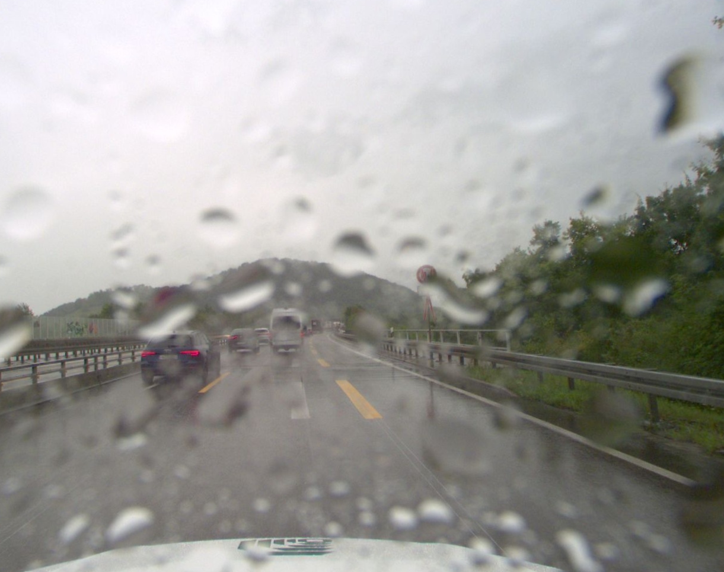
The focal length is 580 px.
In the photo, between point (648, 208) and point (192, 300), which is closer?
point (192, 300)

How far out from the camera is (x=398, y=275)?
22182 millimetres

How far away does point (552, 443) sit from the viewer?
7324mm

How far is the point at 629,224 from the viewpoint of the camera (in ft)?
98.7

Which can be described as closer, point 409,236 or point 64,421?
point 64,421

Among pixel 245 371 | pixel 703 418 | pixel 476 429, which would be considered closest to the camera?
pixel 703 418

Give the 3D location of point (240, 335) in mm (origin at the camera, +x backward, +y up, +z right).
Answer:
(-34934, -3039, -7814)

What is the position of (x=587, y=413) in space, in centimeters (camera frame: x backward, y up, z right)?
(-949, -199, 339)

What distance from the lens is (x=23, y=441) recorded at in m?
9.54

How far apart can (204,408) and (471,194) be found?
1251cm

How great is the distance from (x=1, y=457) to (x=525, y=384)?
9.96m

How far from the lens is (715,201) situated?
13.0m

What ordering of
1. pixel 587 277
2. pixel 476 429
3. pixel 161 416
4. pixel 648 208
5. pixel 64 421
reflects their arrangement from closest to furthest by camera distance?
pixel 64 421 → pixel 161 416 → pixel 476 429 → pixel 587 277 → pixel 648 208

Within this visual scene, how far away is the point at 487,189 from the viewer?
2166 centimetres

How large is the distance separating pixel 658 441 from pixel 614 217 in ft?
81.7

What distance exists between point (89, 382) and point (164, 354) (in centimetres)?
214

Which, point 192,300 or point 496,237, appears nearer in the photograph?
point 192,300

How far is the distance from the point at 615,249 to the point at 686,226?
3.11 metres

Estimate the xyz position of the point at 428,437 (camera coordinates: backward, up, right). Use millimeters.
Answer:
(-21757, -5617, 2271)

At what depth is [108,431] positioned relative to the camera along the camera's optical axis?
7881 mm

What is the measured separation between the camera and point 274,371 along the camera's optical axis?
104ft

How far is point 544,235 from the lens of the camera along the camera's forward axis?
3237 centimetres

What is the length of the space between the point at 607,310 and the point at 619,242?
10.7 ft
